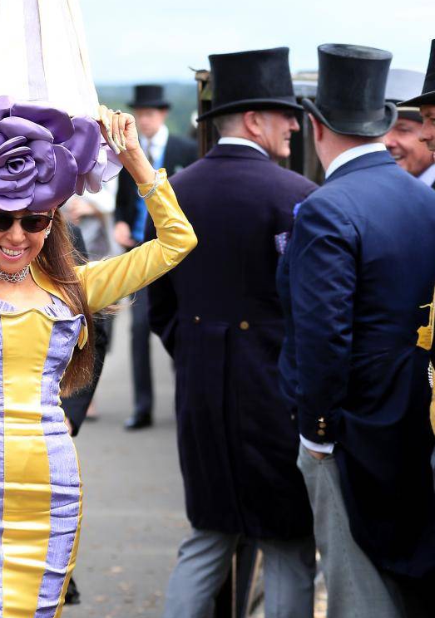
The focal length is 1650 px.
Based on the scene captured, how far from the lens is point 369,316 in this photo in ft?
18.5

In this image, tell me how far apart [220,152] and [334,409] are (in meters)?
1.33

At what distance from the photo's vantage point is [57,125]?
4.47 metres

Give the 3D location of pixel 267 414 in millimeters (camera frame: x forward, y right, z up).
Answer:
(6288, 189, -400)

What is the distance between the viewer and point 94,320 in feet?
16.3

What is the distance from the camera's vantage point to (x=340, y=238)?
5554mm

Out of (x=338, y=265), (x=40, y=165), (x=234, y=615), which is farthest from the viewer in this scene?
(x=234, y=615)

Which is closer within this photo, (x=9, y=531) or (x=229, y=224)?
(x=9, y=531)

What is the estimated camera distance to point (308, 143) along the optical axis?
917cm

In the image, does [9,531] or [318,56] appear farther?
[318,56]

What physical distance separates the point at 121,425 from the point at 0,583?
954 centimetres

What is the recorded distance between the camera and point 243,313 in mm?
6338

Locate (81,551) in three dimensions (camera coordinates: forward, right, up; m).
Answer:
(9.54, -0.79, -1.41)

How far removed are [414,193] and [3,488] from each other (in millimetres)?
2020

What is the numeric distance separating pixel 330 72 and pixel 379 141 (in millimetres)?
350

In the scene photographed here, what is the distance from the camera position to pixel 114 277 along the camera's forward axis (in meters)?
4.75

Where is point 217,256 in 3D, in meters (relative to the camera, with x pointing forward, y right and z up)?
(6.33, 0.00, 0.20)

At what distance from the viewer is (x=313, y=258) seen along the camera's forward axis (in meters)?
5.58

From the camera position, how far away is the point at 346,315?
557 centimetres

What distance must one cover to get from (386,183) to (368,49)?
51 cm

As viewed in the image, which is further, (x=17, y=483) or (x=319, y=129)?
(x=319, y=129)

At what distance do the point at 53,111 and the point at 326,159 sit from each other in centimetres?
169

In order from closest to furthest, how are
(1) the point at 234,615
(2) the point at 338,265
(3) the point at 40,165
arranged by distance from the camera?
(3) the point at 40,165
(2) the point at 338,265
(1) the point at 234,615
